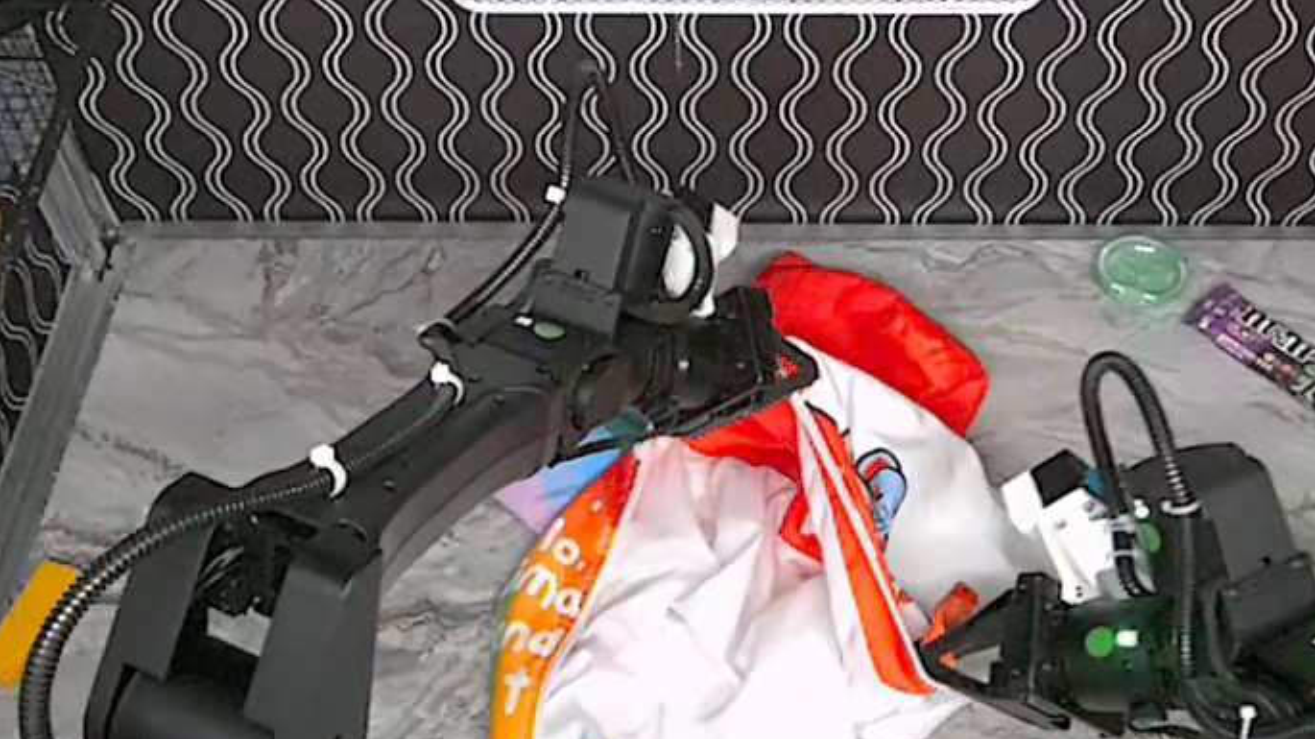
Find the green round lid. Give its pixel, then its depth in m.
(1148, 281), 1.178 m
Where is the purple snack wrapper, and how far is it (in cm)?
(1221, 311), 115.0 cm
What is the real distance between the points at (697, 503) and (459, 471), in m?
0.400
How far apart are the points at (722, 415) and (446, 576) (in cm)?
26.9
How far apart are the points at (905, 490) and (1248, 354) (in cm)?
37.6
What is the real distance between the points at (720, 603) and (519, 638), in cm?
13.7
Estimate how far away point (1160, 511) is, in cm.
65.8
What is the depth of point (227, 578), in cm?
57.3
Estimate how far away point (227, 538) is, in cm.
56.1
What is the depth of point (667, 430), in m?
0.886
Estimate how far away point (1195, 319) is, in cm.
115.3
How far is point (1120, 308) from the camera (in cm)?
116.6
